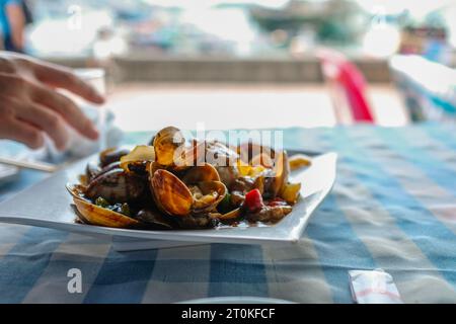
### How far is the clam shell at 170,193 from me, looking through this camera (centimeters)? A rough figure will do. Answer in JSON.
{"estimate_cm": 62}

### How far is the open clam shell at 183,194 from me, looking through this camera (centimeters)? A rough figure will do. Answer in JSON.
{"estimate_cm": 62}

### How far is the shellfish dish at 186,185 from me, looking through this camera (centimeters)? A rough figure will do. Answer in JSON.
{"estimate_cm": 65}

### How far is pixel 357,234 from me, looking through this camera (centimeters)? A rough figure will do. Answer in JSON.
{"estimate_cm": 72}

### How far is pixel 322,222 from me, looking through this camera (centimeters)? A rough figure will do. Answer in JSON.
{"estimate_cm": 75}

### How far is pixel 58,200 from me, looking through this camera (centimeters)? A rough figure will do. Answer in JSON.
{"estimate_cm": 69}

